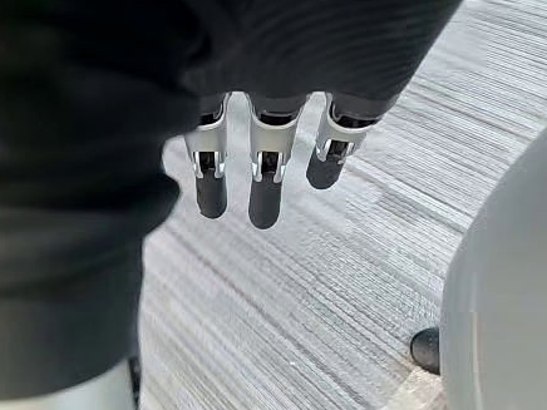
**Find the depth of the spot at pixel (486, 40). Answer in inches. Round it.**
25 inches

**Find the depth of the spot at pixel (350, 77). Answer in inches. Round it.**
3 inches

**Which is the more faraway one, the spot at pixel (309, 403) or the spot at pixel (282, 136)?**
the spot at pixel (309, 403)

**depth of the spot at pixel (344, 395)
Answer in inches. Round it.**
21 inches

**Using depth, how far is the spot at pixel (344, 395) from the spot at pixel (532, 89) in inches? Round it.**
20 inches

